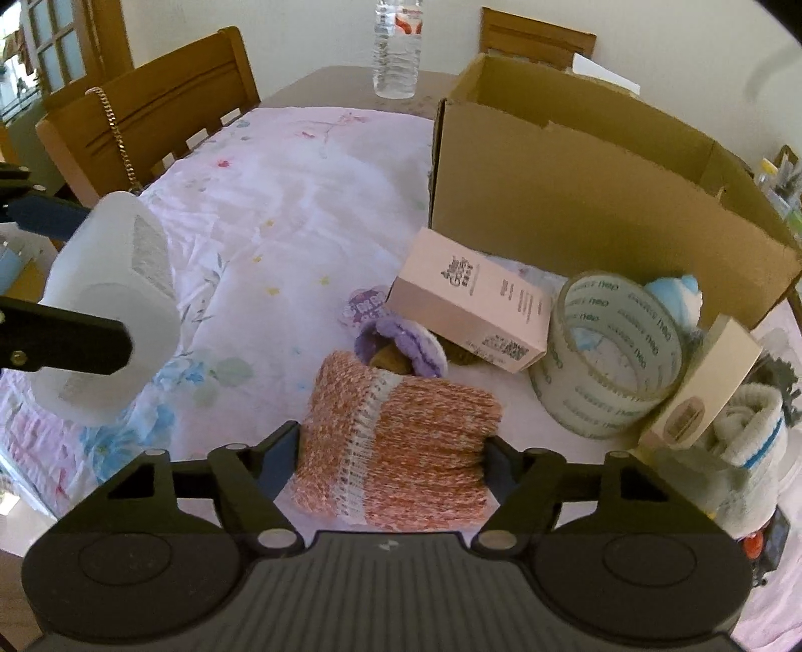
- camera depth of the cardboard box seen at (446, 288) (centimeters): 17
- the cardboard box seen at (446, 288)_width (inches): 2
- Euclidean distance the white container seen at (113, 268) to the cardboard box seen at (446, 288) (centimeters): 13
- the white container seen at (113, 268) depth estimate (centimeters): 9
